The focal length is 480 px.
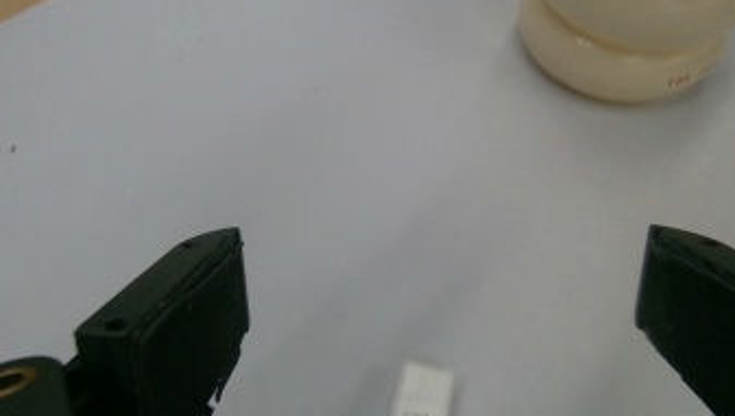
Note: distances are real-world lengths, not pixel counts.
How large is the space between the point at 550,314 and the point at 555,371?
0.88 inches

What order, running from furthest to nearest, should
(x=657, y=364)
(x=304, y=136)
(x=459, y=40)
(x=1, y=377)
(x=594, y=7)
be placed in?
(x=459, y=40), (x=304, y=136), (x=594, y=7), (x=657, y=364), (x=1, y=377)

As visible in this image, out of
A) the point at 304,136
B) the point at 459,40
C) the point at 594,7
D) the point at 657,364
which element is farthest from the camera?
the point at 459,40

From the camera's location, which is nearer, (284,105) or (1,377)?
(1,377)

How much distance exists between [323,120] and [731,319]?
20.0 centimetres

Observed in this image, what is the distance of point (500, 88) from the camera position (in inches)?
9.75

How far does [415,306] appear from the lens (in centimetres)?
19.2

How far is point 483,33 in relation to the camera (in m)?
0.269

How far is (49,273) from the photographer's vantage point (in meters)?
0.209

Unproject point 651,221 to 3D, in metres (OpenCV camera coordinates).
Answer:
(0.127, 0.006, 0.204)

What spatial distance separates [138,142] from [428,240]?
0.152m

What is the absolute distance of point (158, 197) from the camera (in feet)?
0.738

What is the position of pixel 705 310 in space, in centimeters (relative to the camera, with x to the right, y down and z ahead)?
(5.5, 1.7, 7.3)

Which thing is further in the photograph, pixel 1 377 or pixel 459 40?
pixel 459 40

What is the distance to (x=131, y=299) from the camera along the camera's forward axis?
6.9cm

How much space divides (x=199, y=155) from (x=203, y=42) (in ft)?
0.263

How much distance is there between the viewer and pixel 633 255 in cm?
19.6

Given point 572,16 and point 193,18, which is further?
point 193,18

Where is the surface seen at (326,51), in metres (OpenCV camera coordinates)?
(-0.023, -0.087, 0.267)

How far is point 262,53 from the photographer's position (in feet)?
0.882

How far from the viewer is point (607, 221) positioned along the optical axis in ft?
0.673

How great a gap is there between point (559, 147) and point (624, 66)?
45mm

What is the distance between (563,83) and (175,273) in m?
0.216
